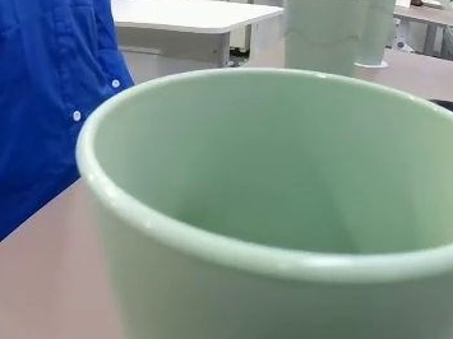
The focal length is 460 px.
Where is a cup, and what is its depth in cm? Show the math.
Location: (326, 15)
Opposite edges: (286, 22), (361, 33)
Apparent span = sqrt((361 - 286)**2 + (33 - 22)**2) = 76 px
Physical span ~ 7.5 cm
Distance from the camera = focal length * physical span / apparent span = 460 * 7.5 / 76 = 45.4 cm
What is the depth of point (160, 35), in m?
1.35
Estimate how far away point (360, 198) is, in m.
0.13
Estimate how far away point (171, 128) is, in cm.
10.9
